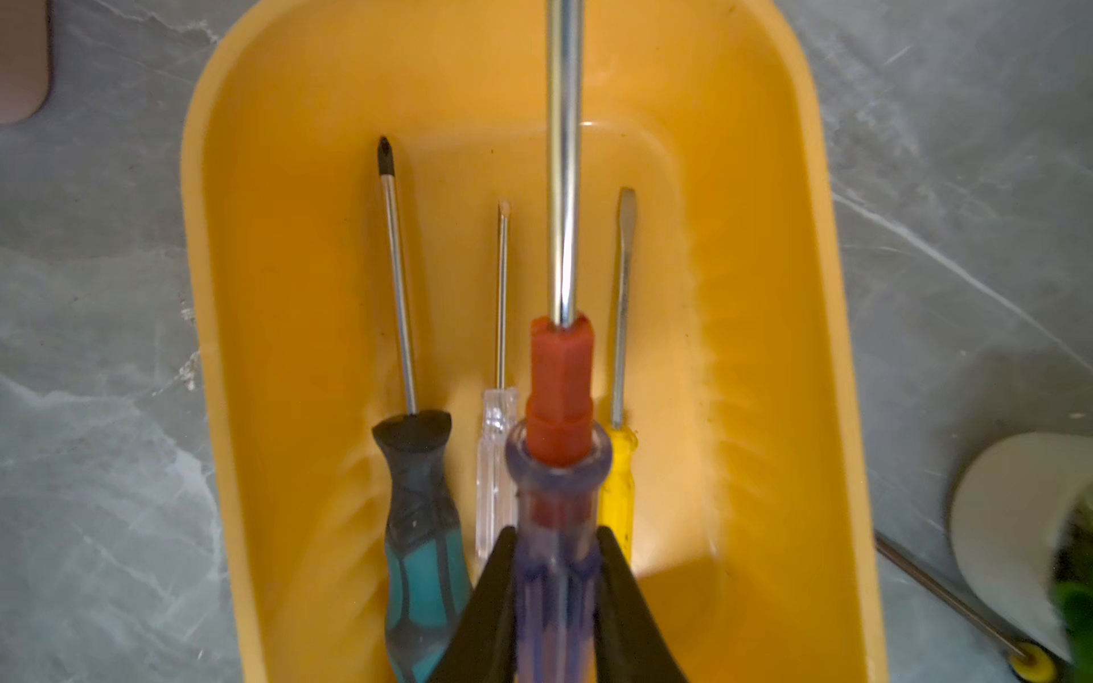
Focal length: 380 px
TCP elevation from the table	7cm
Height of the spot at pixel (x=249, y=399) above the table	6cm
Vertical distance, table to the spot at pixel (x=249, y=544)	7cm
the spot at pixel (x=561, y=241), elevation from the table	10cm
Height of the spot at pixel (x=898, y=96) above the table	0cm
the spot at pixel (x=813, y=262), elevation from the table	6cm
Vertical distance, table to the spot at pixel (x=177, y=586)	0cm
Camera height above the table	17cm
